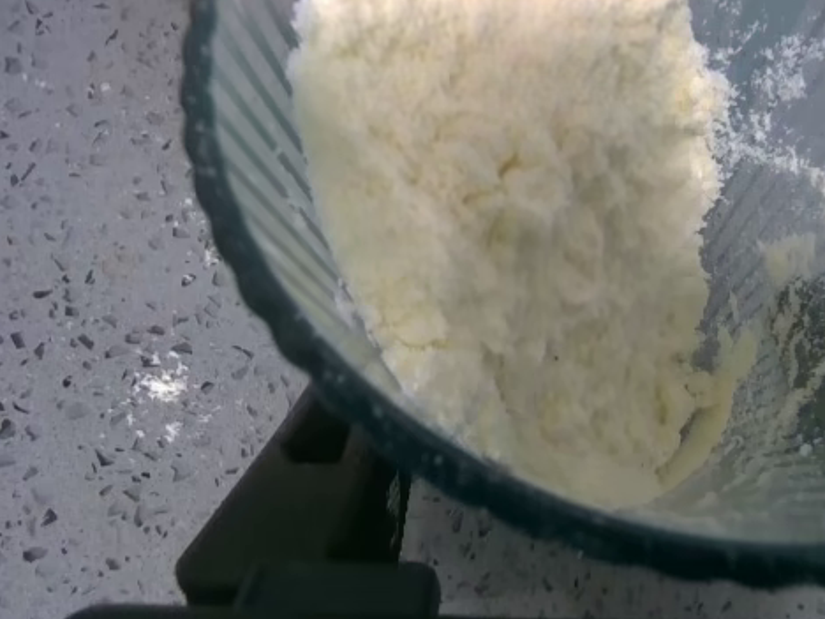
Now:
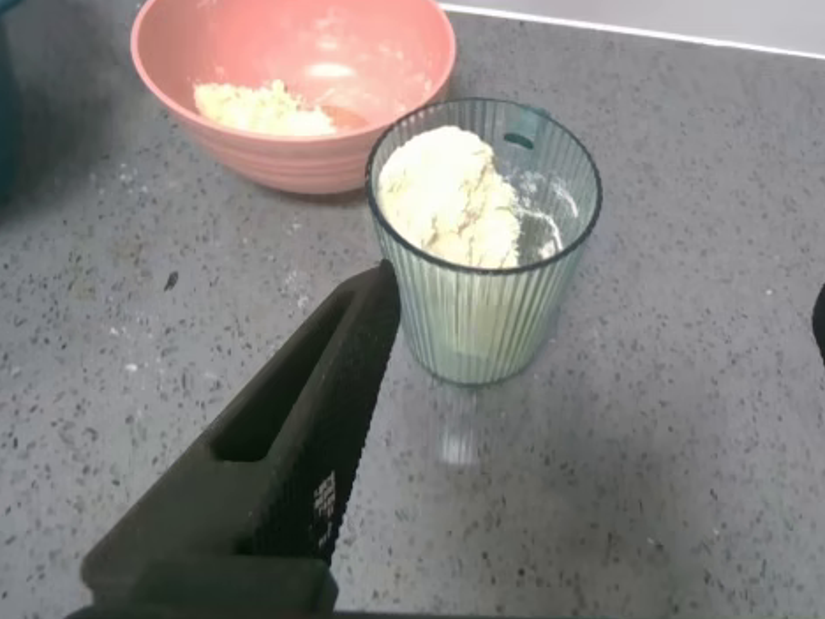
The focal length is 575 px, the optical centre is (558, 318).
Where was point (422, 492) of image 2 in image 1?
out of view
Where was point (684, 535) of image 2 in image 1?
out of view
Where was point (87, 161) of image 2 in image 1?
out of view
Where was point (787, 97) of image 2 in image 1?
out of view
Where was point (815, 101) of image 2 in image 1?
out of view
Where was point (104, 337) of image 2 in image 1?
out of view
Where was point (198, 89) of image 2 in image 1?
out of view
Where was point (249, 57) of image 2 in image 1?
out of view
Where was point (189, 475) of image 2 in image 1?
on the gripper
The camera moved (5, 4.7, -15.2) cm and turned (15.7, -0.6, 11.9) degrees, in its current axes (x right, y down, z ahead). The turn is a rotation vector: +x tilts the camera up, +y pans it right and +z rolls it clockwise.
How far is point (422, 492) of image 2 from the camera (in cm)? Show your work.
In image 1: out of view, so can't triangulate
Depth ≈ 24.9 cm
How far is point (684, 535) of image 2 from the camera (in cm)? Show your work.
In image 1: out of view, so can't triangulate
Depth ≈ 25.9 cm
